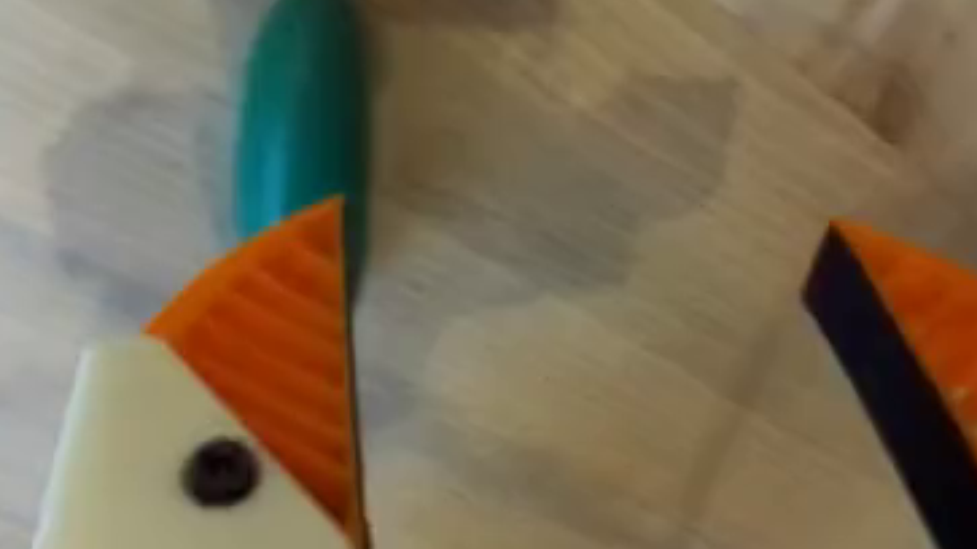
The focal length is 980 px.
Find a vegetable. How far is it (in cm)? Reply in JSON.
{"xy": [300, 92], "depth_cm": 22.2}
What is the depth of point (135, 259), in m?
0.255
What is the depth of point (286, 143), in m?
0.224
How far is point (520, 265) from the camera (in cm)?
28.1
